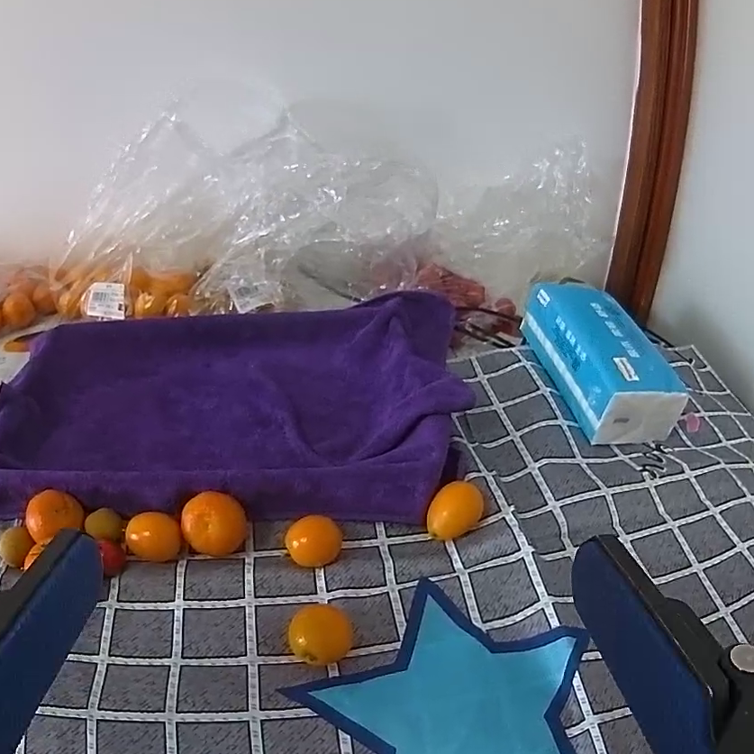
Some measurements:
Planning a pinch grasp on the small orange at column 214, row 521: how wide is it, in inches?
Somewhere near 1.6 in.
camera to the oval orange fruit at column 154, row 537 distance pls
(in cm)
Somewhere near 31.3 cm.
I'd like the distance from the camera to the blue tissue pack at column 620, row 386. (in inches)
I'd estimate 14.5 in.
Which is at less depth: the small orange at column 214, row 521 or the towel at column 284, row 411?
The nearer one is the small orange.
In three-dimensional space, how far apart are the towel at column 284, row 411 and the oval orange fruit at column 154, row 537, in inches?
Close to 5.9 in.
